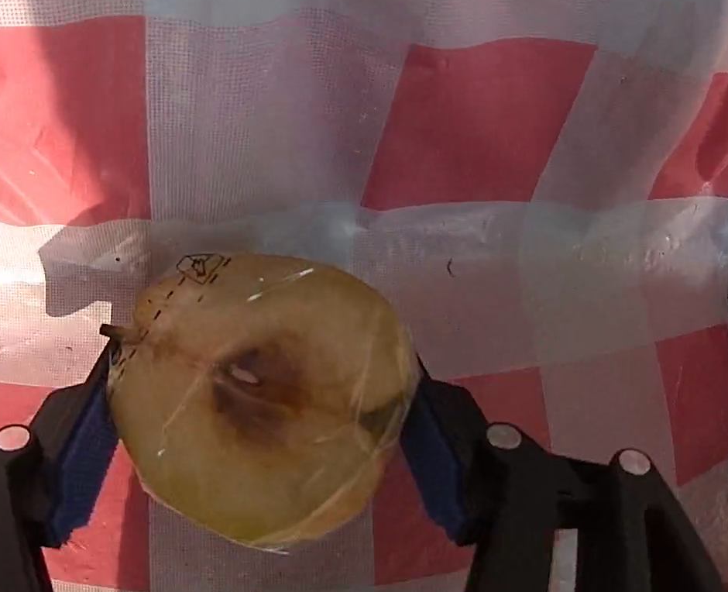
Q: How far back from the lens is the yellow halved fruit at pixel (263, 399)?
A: 0.090 m.
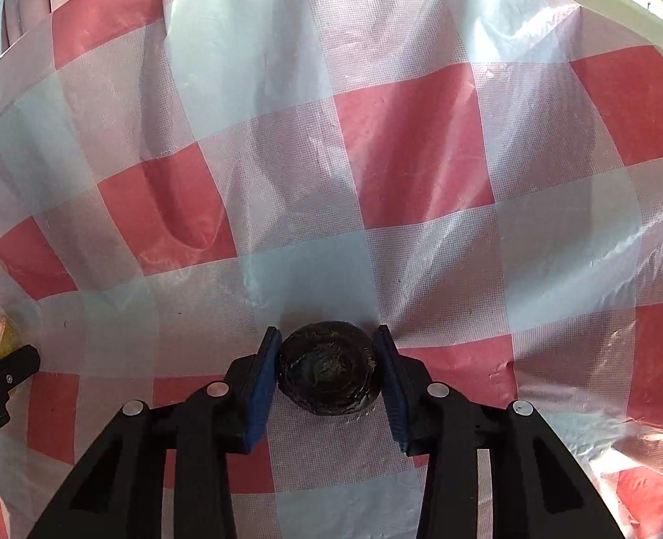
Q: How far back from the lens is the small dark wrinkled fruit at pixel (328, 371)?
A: 0.096 m.
